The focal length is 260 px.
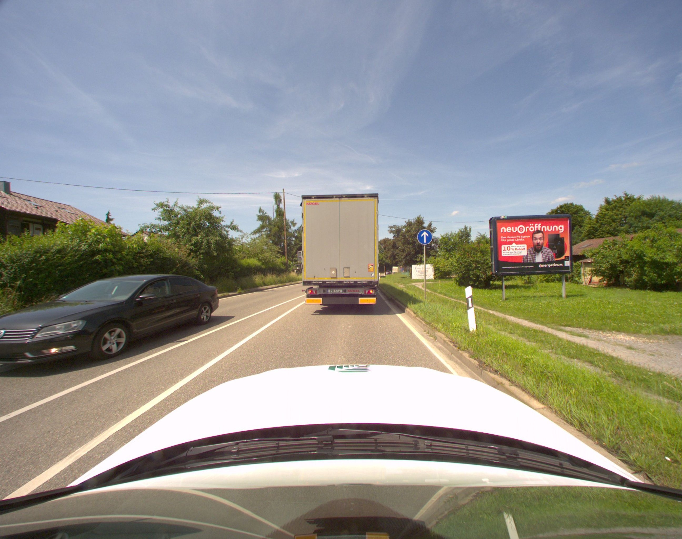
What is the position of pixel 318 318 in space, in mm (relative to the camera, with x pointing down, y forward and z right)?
(1562, 7969, -849)

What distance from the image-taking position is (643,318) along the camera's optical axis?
26.4 feet

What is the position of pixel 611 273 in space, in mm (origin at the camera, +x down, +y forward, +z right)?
(364, 16370, 17067)

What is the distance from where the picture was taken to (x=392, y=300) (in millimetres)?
12059

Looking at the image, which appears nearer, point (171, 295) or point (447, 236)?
point (171, 295)

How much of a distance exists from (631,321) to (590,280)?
14893mm

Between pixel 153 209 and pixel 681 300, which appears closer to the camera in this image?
pixel 681 300

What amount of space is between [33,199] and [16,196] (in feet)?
4.71

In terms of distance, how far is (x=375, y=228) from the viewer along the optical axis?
27.7 ft

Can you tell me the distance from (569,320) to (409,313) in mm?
5161

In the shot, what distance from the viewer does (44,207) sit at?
26043 mm

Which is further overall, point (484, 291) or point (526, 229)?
point (484, 291)

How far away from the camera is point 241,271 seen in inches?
819

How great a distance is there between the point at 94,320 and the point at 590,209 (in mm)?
68202

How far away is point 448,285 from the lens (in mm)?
20947

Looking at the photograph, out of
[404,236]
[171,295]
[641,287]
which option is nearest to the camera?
[171,295]

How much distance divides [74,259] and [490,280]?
2216cm

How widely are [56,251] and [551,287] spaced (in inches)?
985

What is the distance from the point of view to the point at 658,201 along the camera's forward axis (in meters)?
34.0

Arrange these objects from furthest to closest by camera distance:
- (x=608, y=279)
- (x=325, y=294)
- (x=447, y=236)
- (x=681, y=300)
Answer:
(x=447, y=236) → (x=608, y=279) → (x=681, y=300) → (x=325, y=294)

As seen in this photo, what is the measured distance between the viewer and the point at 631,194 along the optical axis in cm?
3770

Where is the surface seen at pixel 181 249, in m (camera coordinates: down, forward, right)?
(-1.09, 15.51, -9.97)

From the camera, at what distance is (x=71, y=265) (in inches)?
340
